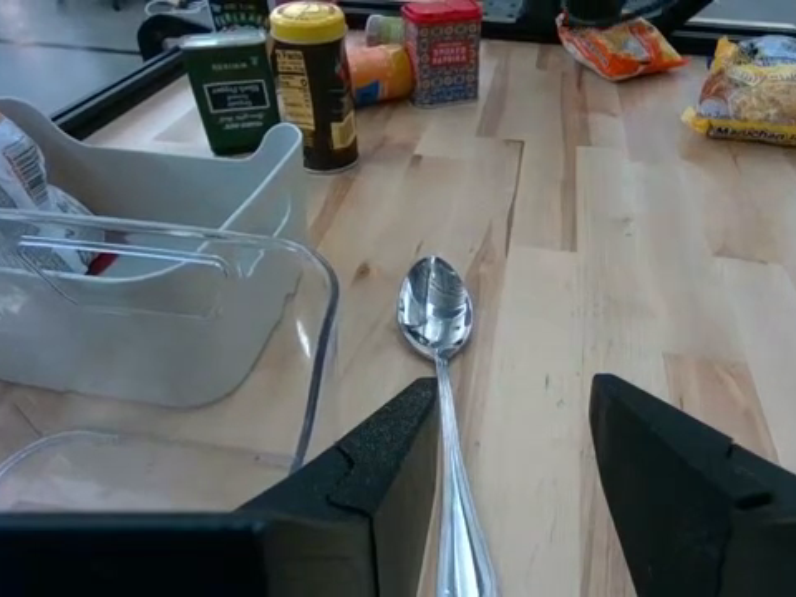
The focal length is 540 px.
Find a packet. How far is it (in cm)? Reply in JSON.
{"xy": [626, 50], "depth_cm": 55.5}
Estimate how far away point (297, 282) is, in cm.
30.8
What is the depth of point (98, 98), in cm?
46.5
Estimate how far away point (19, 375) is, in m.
0.247
